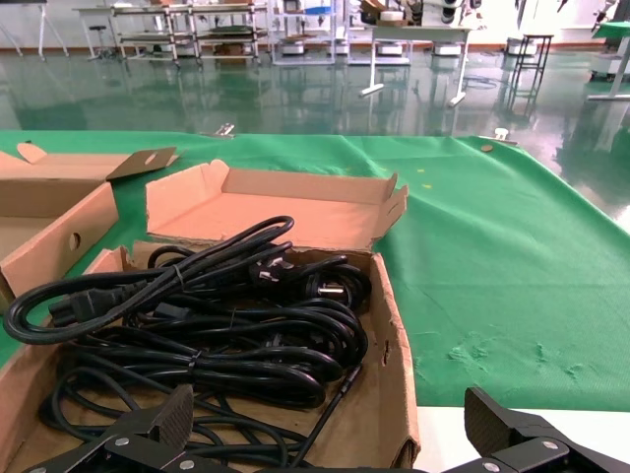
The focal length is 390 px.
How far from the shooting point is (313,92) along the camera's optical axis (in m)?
3.52

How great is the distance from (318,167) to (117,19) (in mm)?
5193

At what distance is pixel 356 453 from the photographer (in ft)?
0.79

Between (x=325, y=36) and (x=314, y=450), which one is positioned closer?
(x=314, y=450)

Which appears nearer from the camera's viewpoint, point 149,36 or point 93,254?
point 93,254

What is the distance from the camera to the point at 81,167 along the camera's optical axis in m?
0.64

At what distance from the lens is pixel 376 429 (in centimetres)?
25.2

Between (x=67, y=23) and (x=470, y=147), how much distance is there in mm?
5644

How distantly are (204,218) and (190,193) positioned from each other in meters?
0.04

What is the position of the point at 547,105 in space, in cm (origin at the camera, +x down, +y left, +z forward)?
(-107.4, -187.9, 310.6)

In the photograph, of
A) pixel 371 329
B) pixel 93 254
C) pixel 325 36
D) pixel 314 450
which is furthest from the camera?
pixel 325 36

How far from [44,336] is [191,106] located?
3418 millimetres

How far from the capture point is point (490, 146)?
667 mm

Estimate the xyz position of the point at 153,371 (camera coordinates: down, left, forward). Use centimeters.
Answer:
(9.5, 11.6, 27.3)

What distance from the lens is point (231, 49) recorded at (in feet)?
14.73

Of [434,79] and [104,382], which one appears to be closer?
[104,382]

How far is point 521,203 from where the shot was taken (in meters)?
0.51

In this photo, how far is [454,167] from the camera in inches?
23.89

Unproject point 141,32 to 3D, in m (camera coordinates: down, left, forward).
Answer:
(-2.439, 2.081, 4.522)

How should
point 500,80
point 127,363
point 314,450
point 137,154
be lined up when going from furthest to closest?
1. point 500,80
2. point 137,154
3. point 127,363
4. point 314,450

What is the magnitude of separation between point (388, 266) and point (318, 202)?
0.15 meters

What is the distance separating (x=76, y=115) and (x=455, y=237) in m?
3.66

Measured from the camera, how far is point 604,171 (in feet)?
7.06
